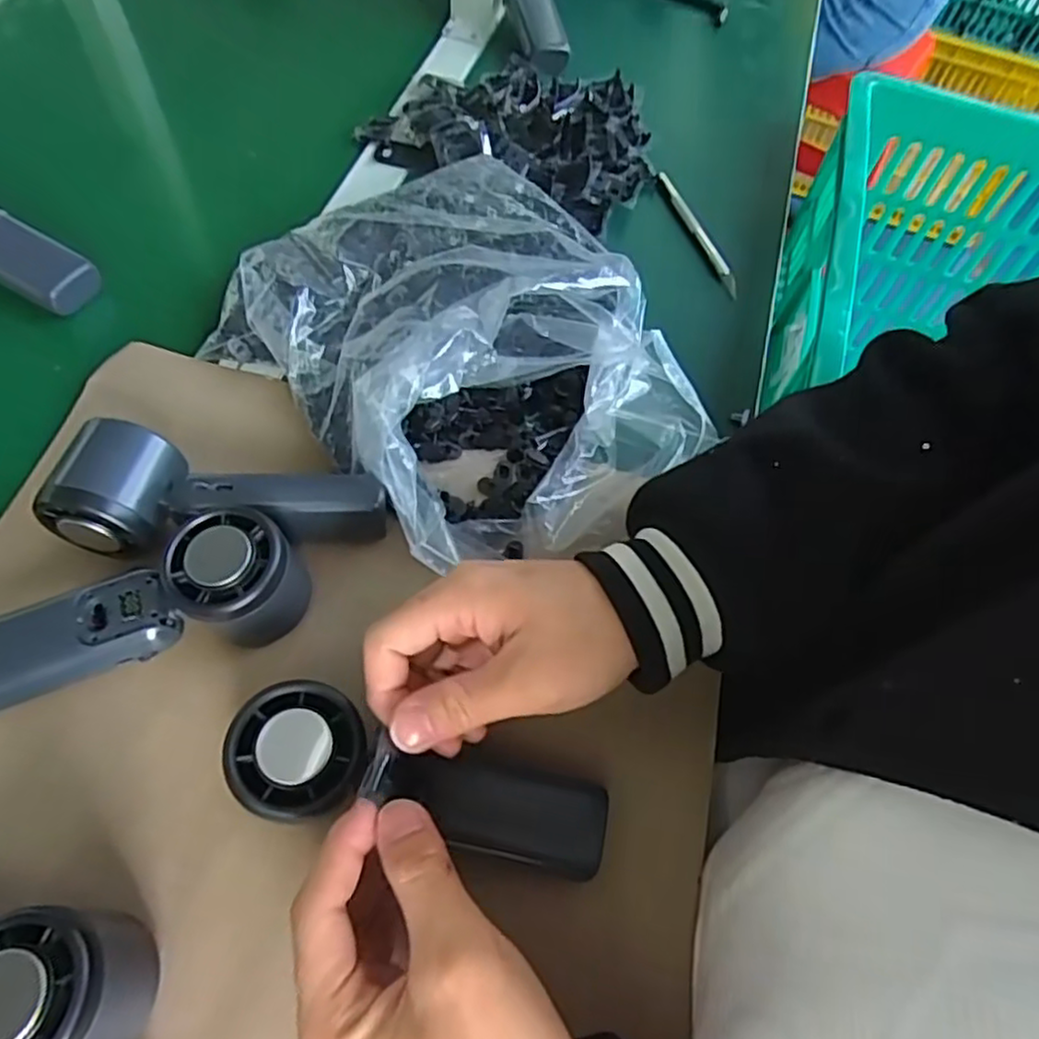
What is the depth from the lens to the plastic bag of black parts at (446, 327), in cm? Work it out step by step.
Opposite edges: (292, 229), (623, 536)
Actual size parallel to the image plane ≈ 27.6 cm
Apparent size = √((623 - 292)² + (536 - 229)²) = 451 px
Focal length ≈ 700 px
Depth = focal length · actual size / apparent size = 700 · 27.6 / 451 = 42.8 cm
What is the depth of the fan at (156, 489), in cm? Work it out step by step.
Opposite edges: (57, 462), (383, 535)
Actual size parallel to the image plane ≈ 17.2 cm
Apparent size = √((383 - 57)² + (535 - 462)²) = 334 px
Depth = focal length · actual size / apparent size = 700 · 17.2 / 334 = 36.0 cm
